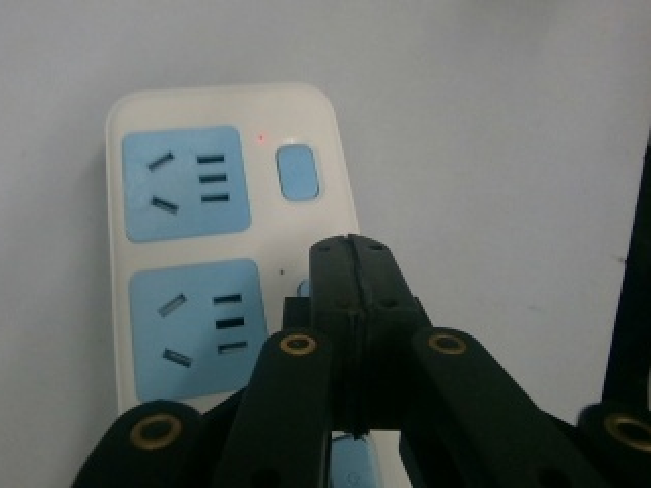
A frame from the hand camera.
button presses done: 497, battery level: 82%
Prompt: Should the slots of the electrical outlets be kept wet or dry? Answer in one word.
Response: Dry

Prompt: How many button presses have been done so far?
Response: So far, 497 button presses have been done.

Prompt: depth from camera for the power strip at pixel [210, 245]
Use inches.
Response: 4.8 in

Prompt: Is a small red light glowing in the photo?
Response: Yes, a small red light is glowing.

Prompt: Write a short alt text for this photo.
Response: A black gripper reaches over a white power strip with light blue socket panels on a pale surface.

